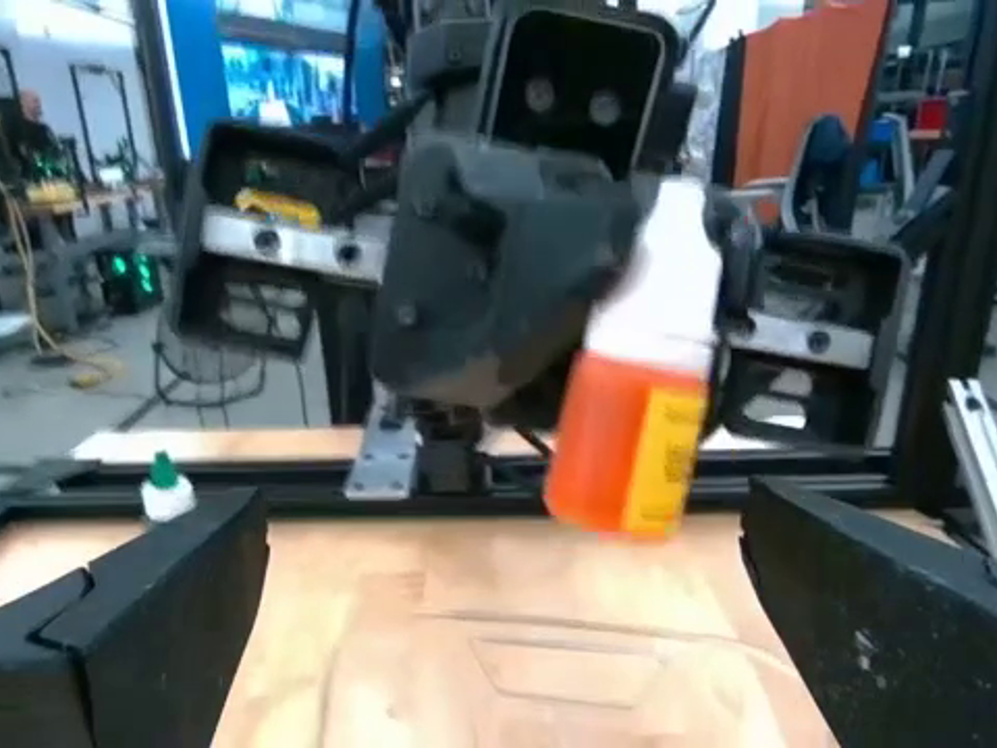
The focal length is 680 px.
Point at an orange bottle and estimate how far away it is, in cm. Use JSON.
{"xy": [636, 387], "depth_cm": 8.4}
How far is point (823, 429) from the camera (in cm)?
17.0
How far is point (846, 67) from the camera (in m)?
3.390
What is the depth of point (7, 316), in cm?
385.4
